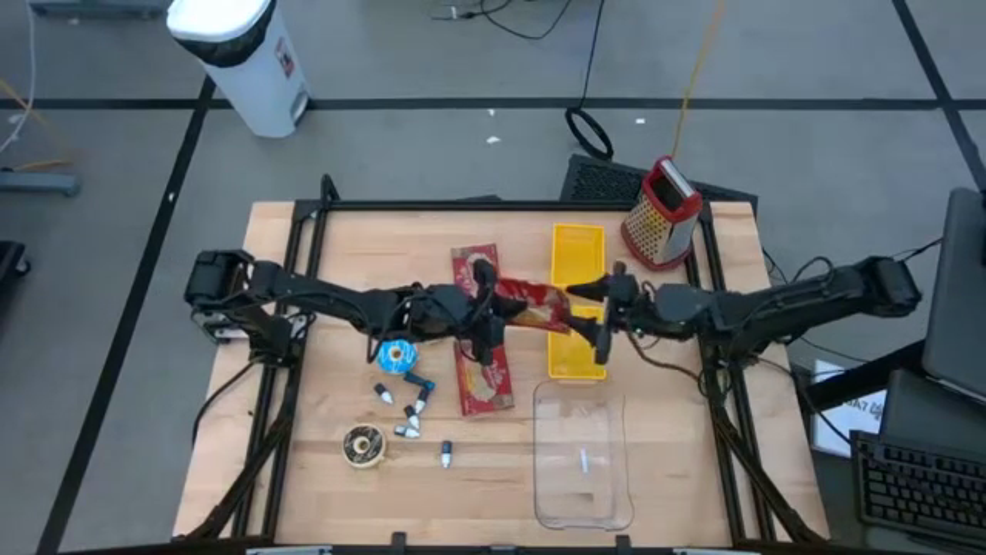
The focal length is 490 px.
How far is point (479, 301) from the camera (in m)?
0.817
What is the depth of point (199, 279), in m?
0.671
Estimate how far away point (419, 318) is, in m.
0.740
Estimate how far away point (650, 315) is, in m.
0.763
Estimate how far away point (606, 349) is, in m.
0.728
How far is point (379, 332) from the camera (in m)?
0.750
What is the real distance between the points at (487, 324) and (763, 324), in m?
0.498
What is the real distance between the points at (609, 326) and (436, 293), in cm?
28.3
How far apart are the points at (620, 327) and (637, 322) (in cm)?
2.8
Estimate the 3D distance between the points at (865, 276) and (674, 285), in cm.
30.3
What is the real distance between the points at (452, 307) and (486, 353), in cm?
16.0
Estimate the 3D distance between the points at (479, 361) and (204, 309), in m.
0.427
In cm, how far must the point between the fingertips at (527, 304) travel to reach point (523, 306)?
1.6
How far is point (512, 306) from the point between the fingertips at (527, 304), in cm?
4.1
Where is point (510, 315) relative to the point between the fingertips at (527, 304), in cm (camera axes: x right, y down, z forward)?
-3.1, 1.7, -2.3
